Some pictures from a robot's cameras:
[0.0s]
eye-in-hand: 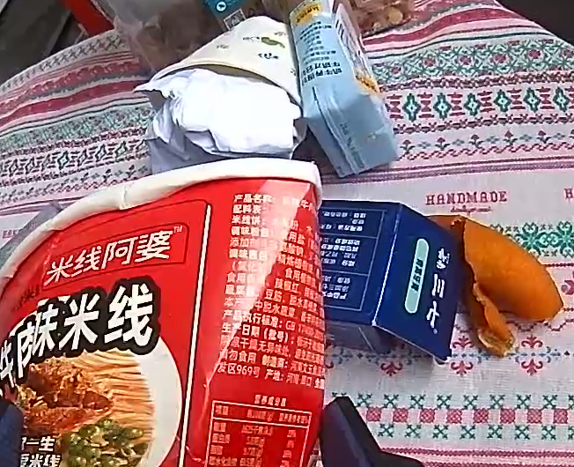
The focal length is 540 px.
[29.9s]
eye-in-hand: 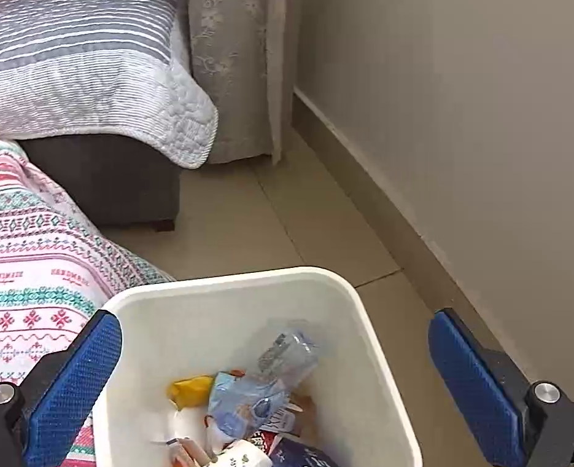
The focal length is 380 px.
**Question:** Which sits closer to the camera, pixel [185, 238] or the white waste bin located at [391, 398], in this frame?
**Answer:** white waste bin located at [391, 398]

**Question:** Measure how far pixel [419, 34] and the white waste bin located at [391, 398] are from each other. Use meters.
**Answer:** 0.513

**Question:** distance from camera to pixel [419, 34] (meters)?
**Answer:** 0.507

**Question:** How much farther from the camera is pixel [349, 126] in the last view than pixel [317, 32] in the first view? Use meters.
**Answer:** 0.489

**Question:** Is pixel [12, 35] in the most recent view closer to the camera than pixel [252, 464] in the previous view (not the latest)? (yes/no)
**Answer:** no

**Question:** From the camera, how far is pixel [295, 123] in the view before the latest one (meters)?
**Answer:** 0.258

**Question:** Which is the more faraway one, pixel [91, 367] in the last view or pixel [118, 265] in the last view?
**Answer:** pixel [118, 265] in the last view

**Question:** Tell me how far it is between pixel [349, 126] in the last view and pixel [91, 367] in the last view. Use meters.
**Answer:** 0.743

